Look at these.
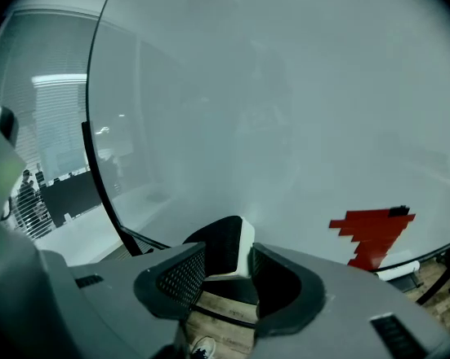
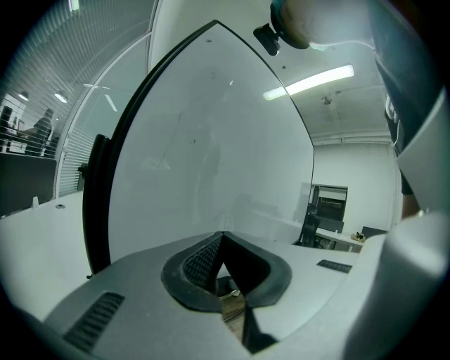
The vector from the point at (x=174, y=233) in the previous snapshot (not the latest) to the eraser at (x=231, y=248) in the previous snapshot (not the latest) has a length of 12 centimeters.
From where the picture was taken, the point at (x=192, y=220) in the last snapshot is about 17 centimeters away.
